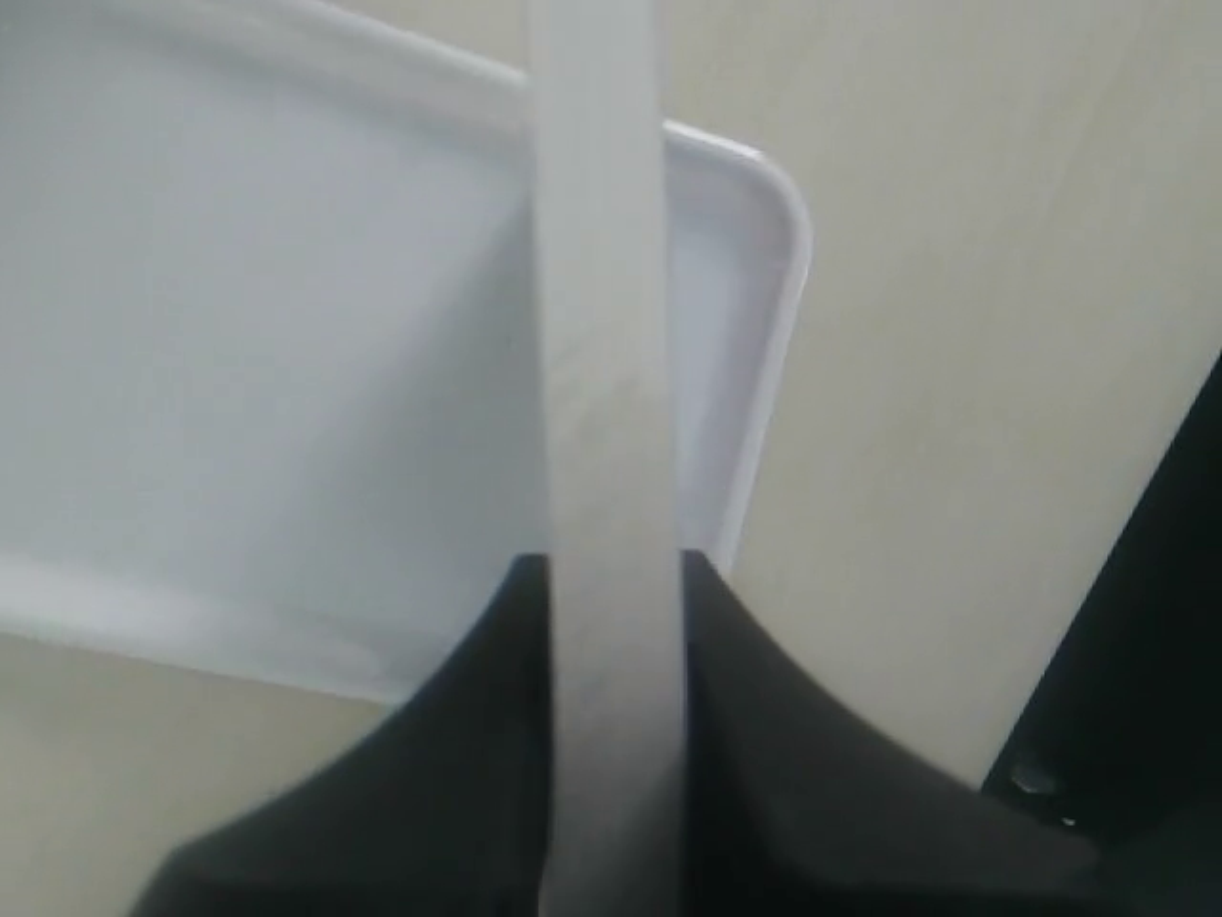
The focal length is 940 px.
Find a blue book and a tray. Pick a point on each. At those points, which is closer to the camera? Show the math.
Blue book: at (602, 342), depth ≈ 9.5 cm
Tray: at (230, 289), depth ≈ 28.2 cm
Depths: 9.5 < 28.2
Closer: blue book
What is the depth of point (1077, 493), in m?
0.331
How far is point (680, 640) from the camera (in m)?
0.093
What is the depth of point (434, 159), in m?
0.290
